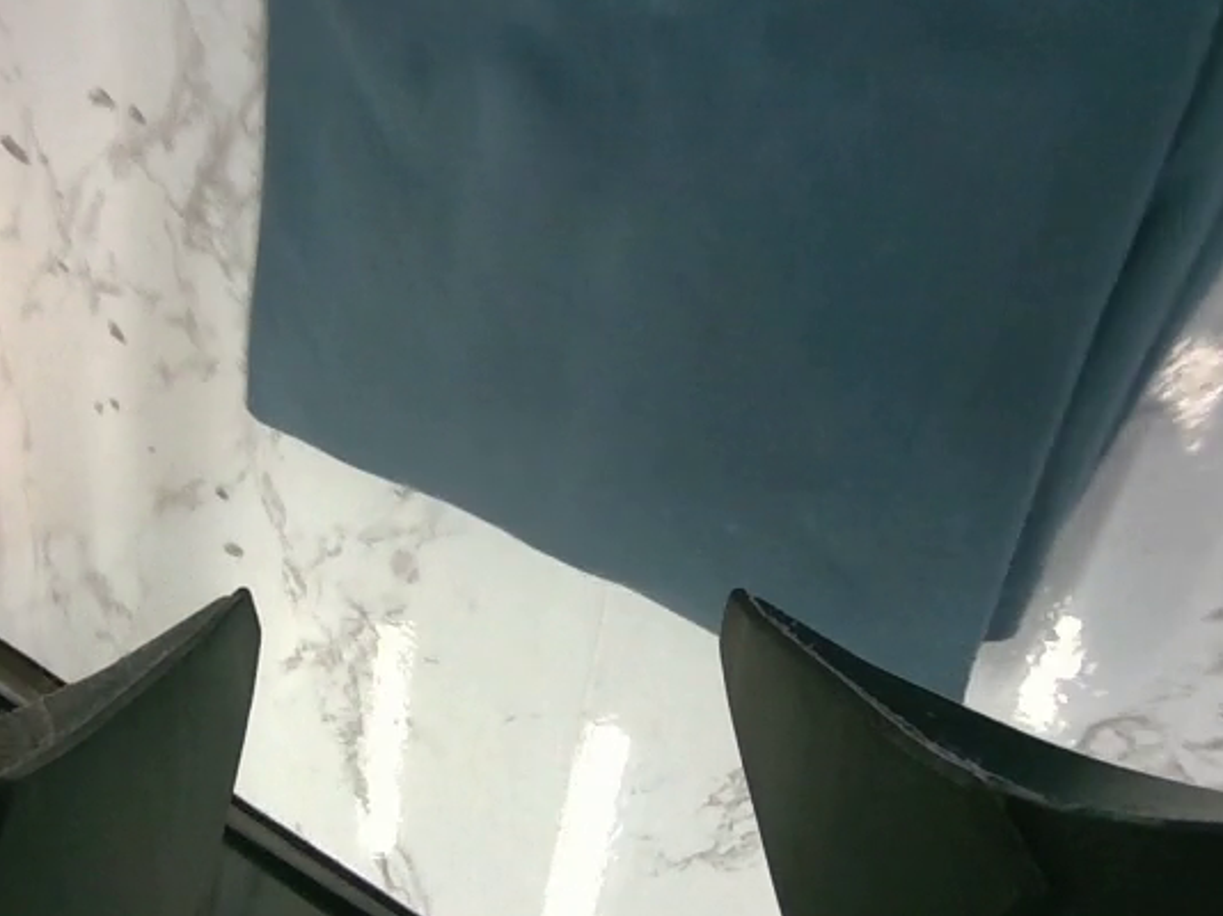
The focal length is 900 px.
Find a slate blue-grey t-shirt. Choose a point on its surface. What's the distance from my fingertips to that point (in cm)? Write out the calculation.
Where the fingertips would meet: at (488, 619), depth: about 14.9 cm
Slate blue-grey t-shirt: at (770, 269), depth: about 21.8 cm
Forward = object depth - fingertip depth = 21.8 - 14.9 = 6.9 cm
Right of the fingertips: about 6.8 cm
Down from the fingertips: about -7.6 cm
Total distance = sqrt(forward^2 + right^2 + down^2) = sqrt(6.9^2 + 6.8^2 + (-7.6)^2) = 12.3 cm
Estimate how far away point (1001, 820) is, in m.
0.07
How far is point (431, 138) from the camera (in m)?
0.26
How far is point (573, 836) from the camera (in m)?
0.33
